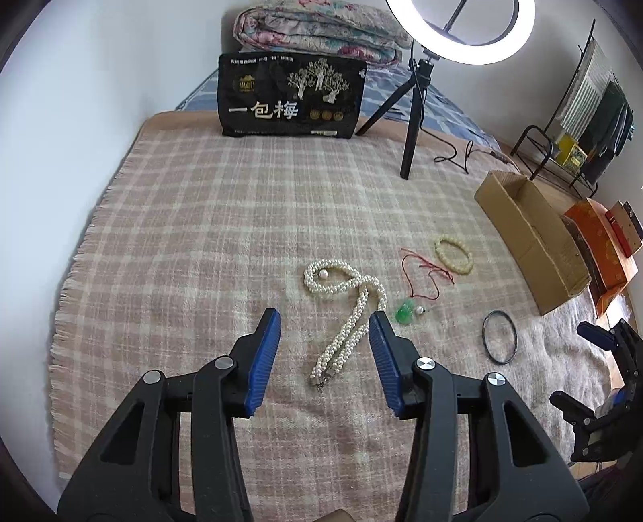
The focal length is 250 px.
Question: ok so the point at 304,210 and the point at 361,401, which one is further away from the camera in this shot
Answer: The point at 304,210

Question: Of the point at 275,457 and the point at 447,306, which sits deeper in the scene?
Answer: The point at 447,306

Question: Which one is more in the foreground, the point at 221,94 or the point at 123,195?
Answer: The point at 123,195

